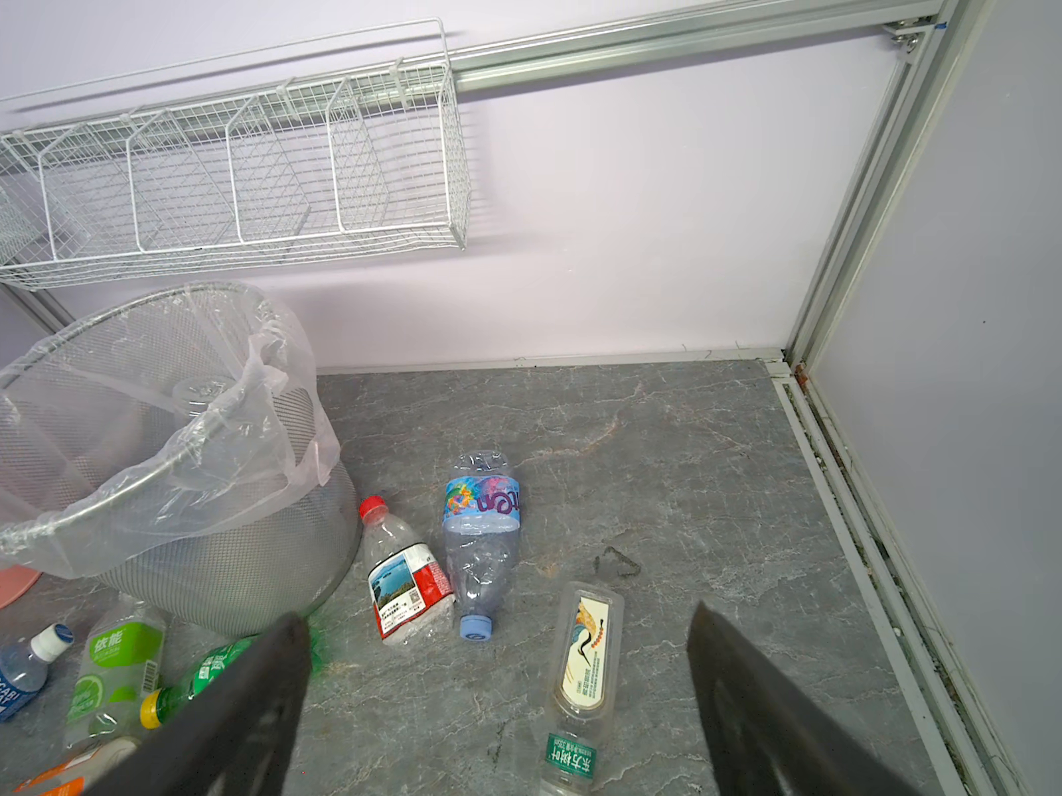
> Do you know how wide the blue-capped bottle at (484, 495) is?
8.2 centimetres
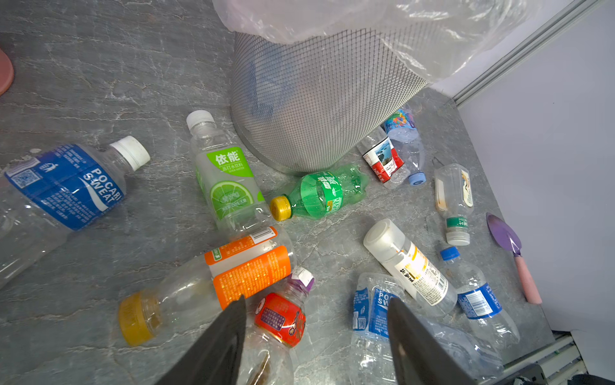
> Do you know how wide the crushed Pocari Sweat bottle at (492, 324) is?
5.6 centimetres
